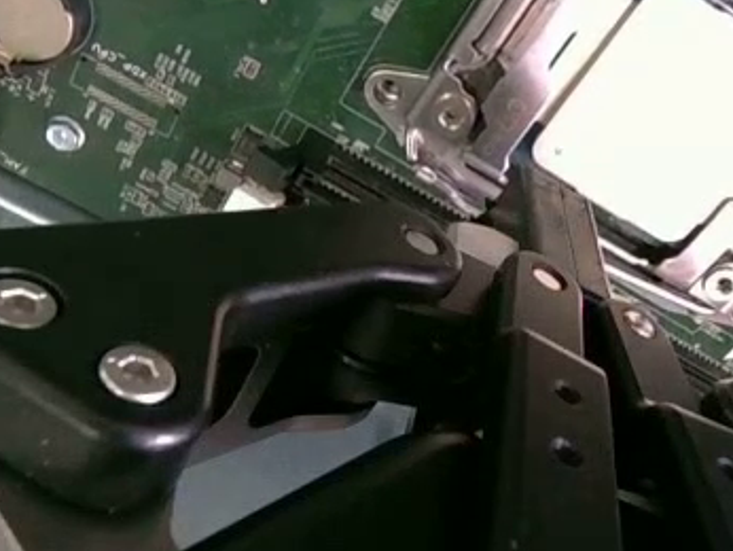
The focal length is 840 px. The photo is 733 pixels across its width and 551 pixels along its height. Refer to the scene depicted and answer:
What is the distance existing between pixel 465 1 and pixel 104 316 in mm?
102

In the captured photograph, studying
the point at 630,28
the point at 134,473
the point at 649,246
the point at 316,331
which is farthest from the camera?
the point at 649,246

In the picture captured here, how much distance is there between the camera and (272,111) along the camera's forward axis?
0.574 ft

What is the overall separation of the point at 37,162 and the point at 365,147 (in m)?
0.07

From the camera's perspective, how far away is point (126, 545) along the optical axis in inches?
2.84

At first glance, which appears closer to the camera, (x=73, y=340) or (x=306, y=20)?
(x=73, y=340)

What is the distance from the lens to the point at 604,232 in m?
0.17

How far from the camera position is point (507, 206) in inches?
5.77

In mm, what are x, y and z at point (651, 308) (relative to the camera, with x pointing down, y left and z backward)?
(8, -66, -188)

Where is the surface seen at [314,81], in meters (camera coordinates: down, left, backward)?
(-0.038, 0.010, -0.170)

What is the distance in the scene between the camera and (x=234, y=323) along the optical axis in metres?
0.09

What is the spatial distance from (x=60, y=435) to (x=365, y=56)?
11.2 centimetres

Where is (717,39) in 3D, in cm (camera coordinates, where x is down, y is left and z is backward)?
(-4.2, -6.2, -14.3)

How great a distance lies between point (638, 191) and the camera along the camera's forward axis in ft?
0.53

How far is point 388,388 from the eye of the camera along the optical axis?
0.364 ft

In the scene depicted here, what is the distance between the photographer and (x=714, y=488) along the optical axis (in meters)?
0.08

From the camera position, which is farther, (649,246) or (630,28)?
(649,246)

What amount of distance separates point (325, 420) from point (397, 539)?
0.04 m

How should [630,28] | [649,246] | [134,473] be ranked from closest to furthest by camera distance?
[134,473] → [630,28] → [649,246]

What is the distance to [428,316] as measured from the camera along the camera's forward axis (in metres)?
0.11

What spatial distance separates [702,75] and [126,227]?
107 millimetres

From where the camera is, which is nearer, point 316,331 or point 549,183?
point 316,331

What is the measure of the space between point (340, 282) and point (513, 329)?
2.1 centimetres
